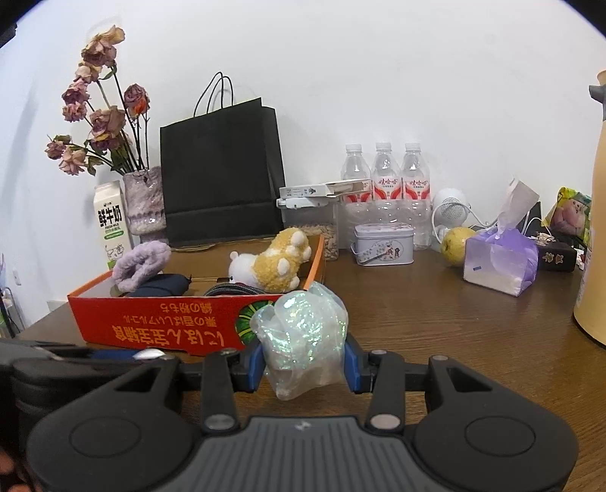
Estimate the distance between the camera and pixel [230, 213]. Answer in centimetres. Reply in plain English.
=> Judging by eye, pixel [230, 213] is 52.9 cm from the camera.
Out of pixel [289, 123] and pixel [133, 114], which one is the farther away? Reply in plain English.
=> As for pixel [289, 123] and pixel [133, 114], the farther away is pixel [289, 123].
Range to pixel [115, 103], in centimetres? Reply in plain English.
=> The picture puts pixel [115, 103] at a depth of 57.8 cm.
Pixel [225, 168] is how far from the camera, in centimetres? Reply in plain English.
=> In this image, the depth of pixel [225, 168] is roughly 50.0 cm.
